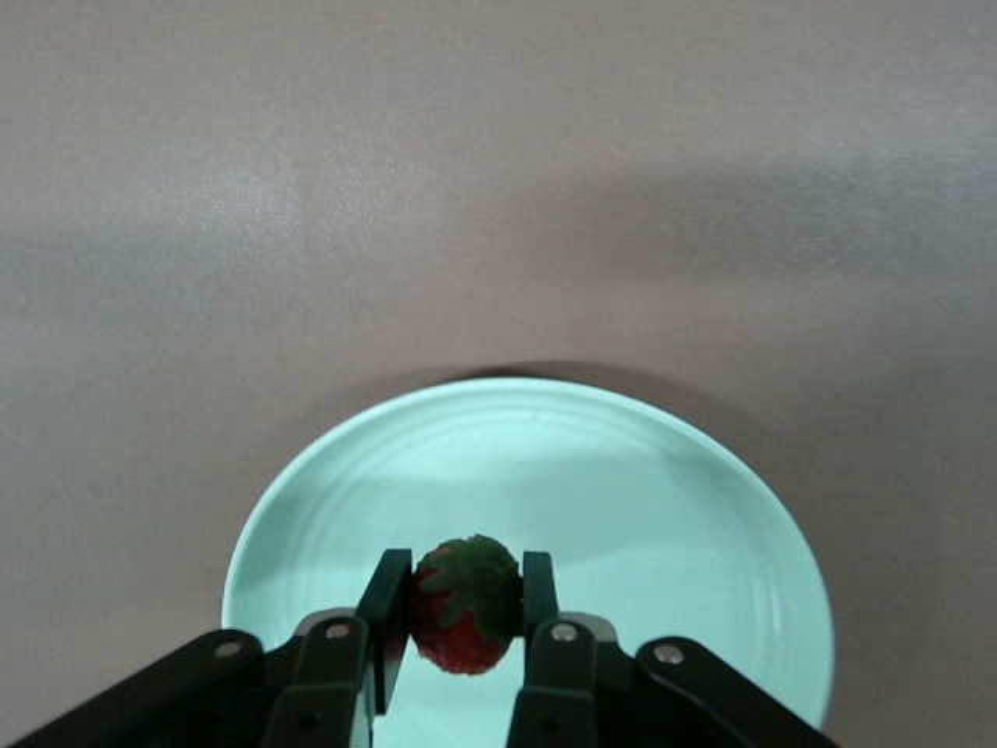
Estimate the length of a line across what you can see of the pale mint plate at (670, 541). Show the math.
True size: about 17.1 cm
Edges: (263, 494), (818, 571)
Apparent size = sqrt((818 - 263)^2 + (571 - 494)^2) = 560 px
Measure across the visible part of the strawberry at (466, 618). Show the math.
True size: about 3.2 cm
Edges: (466, 539), (466, 673)
Apparent size = 673 - 539 = 134 px
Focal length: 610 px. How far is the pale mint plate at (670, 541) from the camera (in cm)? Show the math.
Depth = focal length * true size / apparent size = 610 * 17.1 / 560 = 18.6 cm
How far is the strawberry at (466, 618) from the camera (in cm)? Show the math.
Depth = focal length * true size / apparent size = 610 * 3.2 / 134 = 14.6 cm
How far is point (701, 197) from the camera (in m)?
0.18
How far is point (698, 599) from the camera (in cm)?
20.9
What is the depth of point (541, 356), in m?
0.20
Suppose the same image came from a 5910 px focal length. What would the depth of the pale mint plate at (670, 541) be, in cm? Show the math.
Depth = focal length * true size / apparent size = 5910 * 17.1 / 560 = 180.5 cm
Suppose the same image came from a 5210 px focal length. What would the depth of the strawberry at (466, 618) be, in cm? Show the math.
Depth = focal length * true size / apparent size = 5210 * 3.2 / 134 = 124.4 cm
